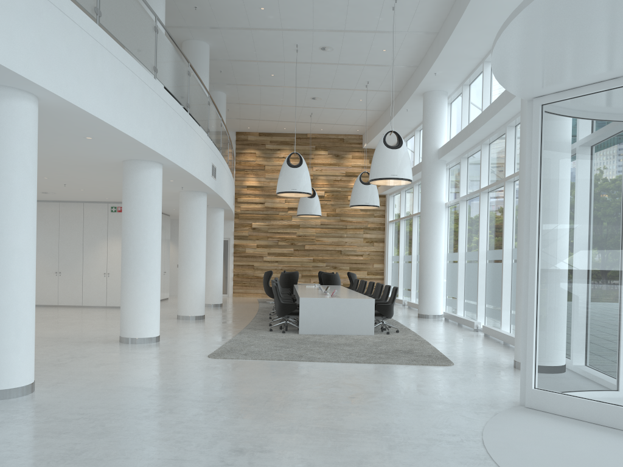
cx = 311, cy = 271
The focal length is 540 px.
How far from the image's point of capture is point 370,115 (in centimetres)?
1902

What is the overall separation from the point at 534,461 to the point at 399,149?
7648mm

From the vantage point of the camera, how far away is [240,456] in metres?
3.93

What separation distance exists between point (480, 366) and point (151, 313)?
540 cm

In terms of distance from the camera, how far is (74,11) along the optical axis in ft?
19.2

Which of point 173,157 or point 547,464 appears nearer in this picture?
point 547,464

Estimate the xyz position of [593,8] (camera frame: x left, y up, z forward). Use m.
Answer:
(-1.85, 1.72, 3.53)

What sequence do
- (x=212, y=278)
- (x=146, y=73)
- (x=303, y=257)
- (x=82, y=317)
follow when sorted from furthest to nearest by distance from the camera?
(x=303, y=257) → (x=212, y=278) → (x=82, y=317) → (x=146, y=73)

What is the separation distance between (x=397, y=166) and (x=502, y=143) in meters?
2.59

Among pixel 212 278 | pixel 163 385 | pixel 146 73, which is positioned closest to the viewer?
pixel 163 385

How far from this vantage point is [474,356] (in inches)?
336

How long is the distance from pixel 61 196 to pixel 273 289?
7.51m

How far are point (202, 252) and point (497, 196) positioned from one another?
6905 millimetres

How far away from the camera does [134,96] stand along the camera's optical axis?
7466mm

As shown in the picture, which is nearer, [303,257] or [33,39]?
[33,39]

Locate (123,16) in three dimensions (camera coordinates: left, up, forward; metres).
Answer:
(2.50, 3.38, 7.17)

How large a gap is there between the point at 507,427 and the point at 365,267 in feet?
56.8

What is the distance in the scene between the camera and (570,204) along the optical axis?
16.9ft

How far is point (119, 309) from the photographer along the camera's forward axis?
601 inches

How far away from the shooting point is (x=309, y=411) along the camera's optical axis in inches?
202

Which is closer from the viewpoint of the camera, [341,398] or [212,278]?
[341,398]

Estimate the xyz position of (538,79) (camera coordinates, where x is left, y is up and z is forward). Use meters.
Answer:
(-2.06, 1.73, 4.88)

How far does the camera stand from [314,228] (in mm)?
21964
